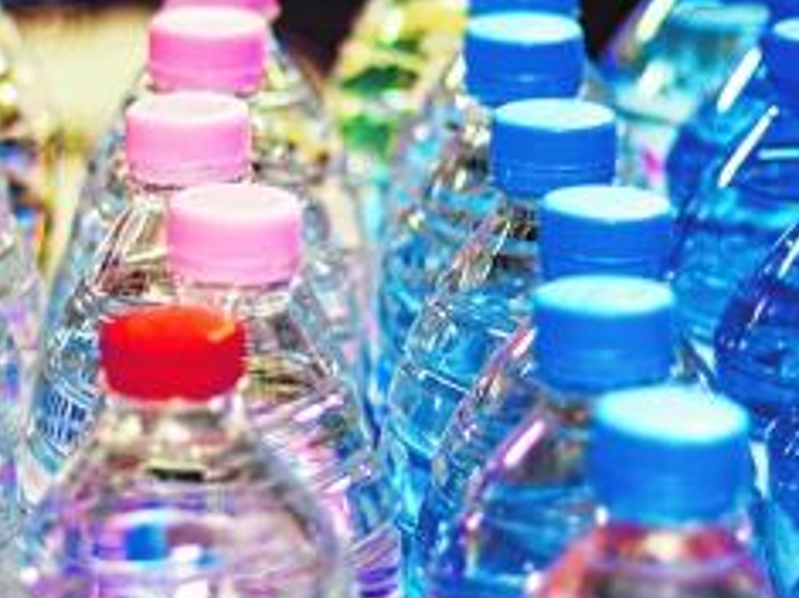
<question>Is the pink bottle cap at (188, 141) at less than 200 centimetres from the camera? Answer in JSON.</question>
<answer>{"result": true}</answer>
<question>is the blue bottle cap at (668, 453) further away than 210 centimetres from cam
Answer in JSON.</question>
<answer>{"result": false}</answer>
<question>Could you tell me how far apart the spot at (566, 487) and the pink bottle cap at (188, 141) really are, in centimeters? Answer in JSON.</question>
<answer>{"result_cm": 14.8}</answer>
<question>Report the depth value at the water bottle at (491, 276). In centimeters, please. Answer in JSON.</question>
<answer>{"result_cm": 112.2}</answer>
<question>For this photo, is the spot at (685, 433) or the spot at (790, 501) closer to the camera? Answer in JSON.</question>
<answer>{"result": "spot at (685, 433)"}</answer>
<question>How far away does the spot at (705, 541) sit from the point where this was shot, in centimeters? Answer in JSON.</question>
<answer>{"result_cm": 91.2}</answer>
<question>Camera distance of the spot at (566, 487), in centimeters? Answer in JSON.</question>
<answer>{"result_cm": 98.7}</answer>
